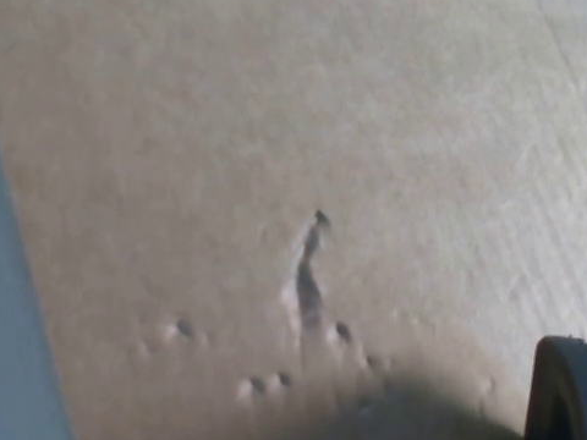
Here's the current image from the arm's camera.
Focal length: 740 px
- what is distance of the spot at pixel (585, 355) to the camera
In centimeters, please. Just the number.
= 10.7
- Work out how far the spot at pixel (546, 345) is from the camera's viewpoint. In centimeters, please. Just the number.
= 11.4
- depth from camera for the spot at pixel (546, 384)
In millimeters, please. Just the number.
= 107
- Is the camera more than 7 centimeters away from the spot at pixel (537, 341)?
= Yes.
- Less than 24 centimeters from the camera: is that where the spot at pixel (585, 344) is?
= Yes.
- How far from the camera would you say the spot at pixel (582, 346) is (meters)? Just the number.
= 0.113
